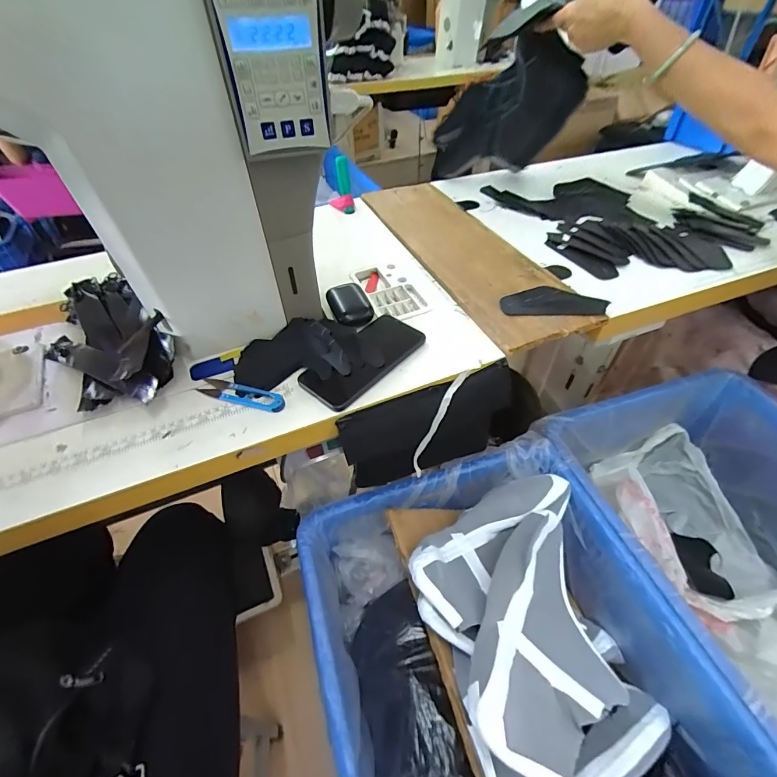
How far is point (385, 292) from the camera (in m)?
0.61
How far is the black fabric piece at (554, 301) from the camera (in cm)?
56.1
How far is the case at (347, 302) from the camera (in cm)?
57.6
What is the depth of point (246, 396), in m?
0.47
